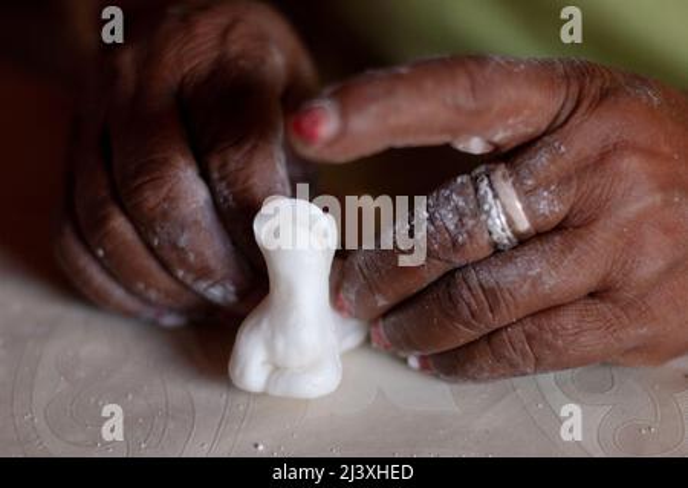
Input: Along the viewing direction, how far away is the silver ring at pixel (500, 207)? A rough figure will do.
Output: 298 mm
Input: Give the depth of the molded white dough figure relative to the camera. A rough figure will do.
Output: 314 mm
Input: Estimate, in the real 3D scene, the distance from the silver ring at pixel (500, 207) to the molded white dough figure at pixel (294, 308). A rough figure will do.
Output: 56 mm
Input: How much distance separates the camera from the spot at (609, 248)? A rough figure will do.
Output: 301 mm
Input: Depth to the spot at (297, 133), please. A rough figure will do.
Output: 269 mm
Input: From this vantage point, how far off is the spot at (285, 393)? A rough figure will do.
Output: 319 mm
